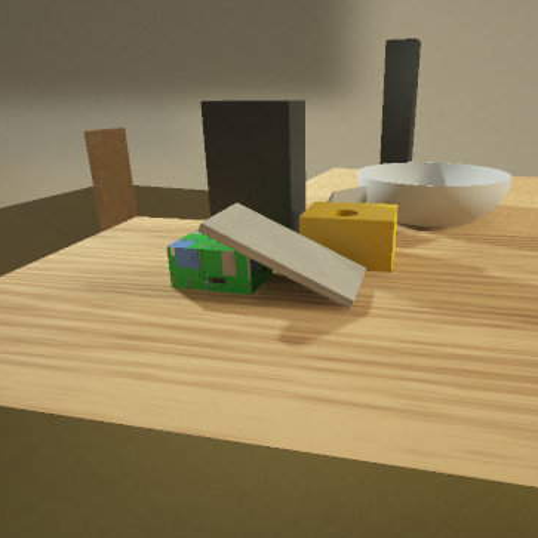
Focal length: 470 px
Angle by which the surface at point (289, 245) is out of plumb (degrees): 66°
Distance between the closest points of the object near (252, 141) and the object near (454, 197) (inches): 3 in
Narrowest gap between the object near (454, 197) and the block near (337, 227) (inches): 2 in
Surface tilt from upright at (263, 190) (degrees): 0°
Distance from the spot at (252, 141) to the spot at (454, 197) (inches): 7 in
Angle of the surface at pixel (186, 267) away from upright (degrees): 0°
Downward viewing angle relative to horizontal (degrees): 20°
